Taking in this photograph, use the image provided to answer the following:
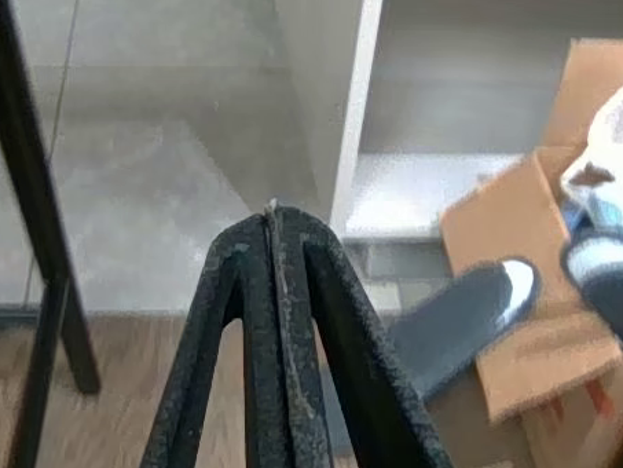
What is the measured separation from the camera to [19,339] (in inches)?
40.15

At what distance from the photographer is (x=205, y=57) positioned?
1.593 meters

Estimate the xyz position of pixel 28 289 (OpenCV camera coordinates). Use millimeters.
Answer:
(-358, 70, 1082)

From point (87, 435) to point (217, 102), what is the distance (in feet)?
2.322

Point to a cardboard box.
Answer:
(554, 225)

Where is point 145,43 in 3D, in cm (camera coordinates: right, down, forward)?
(-30.8, -34.8, 161.4)

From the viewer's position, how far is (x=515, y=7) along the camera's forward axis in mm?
1292

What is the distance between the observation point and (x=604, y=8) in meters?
1.328

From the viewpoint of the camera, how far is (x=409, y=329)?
91.7 centimetres

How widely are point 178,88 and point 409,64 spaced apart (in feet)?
1.331

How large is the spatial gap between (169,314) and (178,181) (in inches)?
11.06

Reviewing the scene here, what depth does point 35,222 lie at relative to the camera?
30.59 inches

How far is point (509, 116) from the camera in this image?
4.267 feet

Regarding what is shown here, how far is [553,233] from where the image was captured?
901 millimetres

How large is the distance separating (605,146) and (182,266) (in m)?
0.525
